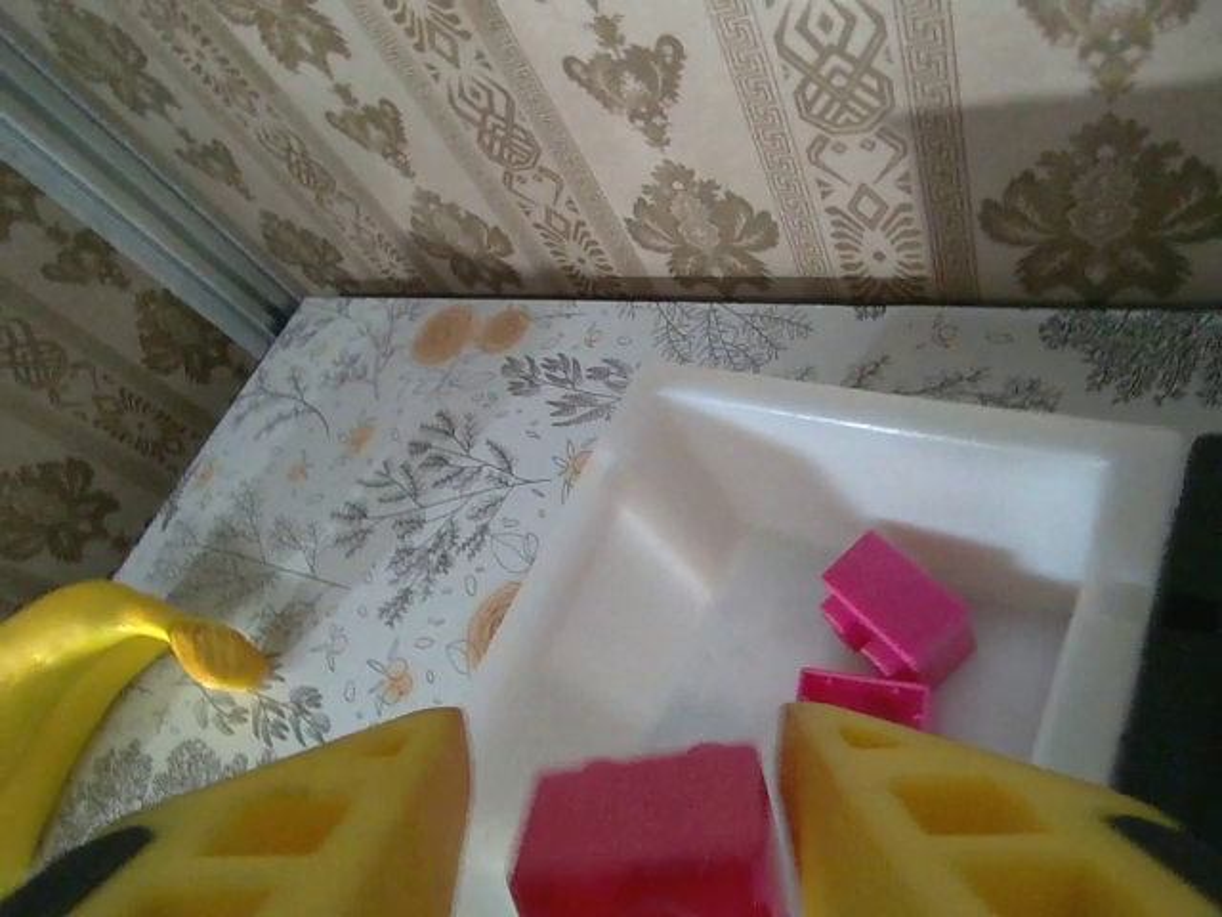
Keeping the camera still, which direction would the pink lego near (888, 610) have to move to be centred left-to-right in the image? Answer left or right. Return JSON.
=> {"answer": "left"}
Is the pink lego near (888, 610) too wide for gripper fingers that max out at 2 in? Return JSON.
=> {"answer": false}
With respect to the pink brick near (902, 702), what is the relative position of the pink lego near (888, 610) along the camera's left/right, up/down and forward/back axes? In inches, please. Use signs: + is right and up and forward. Return JSON.
=> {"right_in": -0.1, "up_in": 0.8, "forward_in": 0.2}
